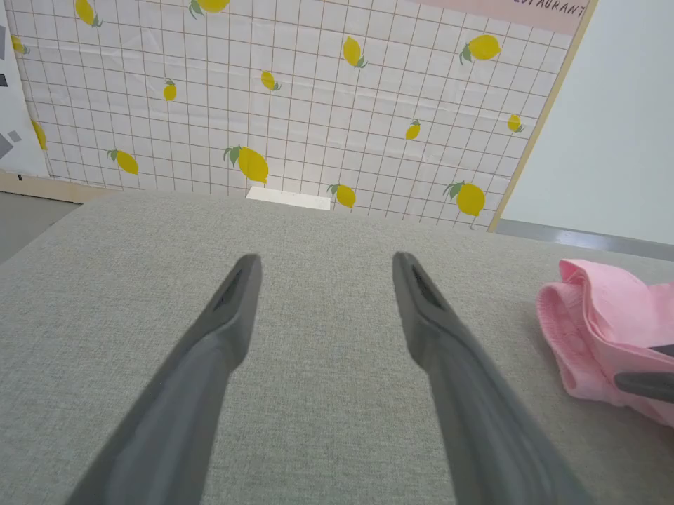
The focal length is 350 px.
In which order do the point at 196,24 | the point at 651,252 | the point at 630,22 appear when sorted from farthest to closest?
the point at 651,252, the point at 630,22, the point at 196,24

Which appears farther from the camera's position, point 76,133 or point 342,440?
point 76,133

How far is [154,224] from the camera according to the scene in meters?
0.35

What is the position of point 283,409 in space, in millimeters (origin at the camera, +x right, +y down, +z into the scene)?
(-31, 92, 202)

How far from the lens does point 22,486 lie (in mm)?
150

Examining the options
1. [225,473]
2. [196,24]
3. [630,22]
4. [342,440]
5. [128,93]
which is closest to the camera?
[225,473]

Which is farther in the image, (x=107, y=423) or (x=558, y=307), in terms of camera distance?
(x=558, y=307)

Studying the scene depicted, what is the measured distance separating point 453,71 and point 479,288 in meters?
0.64

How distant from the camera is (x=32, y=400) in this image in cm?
18.3

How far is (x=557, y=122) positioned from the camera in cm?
101.2

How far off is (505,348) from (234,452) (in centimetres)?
20.7

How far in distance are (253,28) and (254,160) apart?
0.995 ft

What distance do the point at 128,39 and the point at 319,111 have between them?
0.46 m

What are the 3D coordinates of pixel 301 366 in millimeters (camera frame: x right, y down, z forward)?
(-24, 75, 227)

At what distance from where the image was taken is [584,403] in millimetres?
241

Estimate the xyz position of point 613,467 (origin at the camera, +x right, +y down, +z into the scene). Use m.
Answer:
(0.162, 0.127, 0.208)

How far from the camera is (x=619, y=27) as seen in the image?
2.863 ft

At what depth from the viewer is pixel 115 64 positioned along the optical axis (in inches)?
29.32

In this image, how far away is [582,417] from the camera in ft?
0.76

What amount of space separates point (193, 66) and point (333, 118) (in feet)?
1.14

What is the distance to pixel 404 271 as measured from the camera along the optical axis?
11.0 cm

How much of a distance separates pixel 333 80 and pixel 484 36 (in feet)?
1.10

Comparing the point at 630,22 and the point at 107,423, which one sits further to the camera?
the point at 630,22
